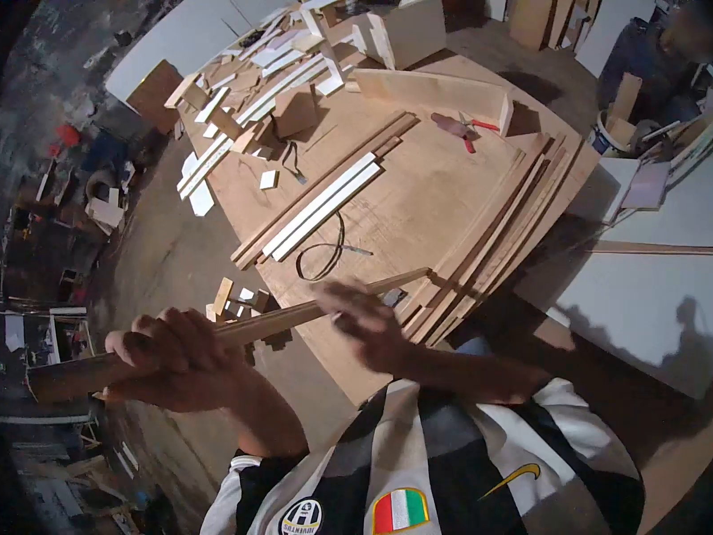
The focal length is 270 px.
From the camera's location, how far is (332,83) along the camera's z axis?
955 mm

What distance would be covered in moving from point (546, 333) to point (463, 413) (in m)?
0.975

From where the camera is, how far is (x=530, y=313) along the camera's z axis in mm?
1074

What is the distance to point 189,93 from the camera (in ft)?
2.113

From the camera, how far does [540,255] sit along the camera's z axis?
1057mm

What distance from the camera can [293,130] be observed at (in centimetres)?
98.9

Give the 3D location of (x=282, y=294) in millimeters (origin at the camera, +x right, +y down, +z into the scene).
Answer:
(-246, 90, 882)

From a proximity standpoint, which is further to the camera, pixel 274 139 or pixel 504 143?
pixel 274 139

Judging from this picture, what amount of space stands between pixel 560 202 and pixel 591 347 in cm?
58.6

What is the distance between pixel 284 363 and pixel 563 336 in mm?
1626

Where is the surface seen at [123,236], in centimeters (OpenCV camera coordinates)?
(-301.2, -35.8, 256.1)

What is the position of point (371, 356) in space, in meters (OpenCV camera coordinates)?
(0.018, 0.113, 0.335)

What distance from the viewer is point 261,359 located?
67.01 inches

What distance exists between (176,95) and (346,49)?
27.90 inches

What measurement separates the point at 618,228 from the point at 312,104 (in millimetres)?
1790

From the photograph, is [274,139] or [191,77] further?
[274,139]

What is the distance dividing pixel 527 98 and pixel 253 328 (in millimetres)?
1134

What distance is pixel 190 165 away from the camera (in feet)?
3.749

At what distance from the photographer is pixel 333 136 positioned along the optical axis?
0.939 metres

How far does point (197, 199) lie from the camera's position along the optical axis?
1080 mm
